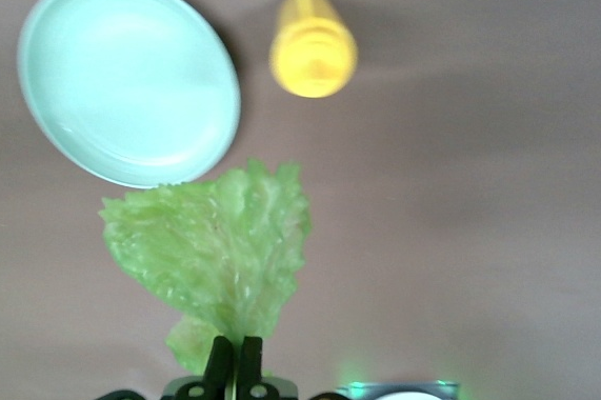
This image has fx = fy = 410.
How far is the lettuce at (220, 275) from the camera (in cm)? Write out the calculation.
Actual span ≈ 6.2 cm
Opposite edges: (195, 182), (239, 343)
Span in pixels = √((239 − 195)² + (343 − 182)²) = 167 px
Distance = focal length × actual span ÷ span in pixels = 410 × 6.2 ÷ 167 = 15.2 cm
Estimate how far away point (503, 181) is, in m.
0.442
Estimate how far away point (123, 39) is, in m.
0.369
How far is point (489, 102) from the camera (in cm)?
39.3
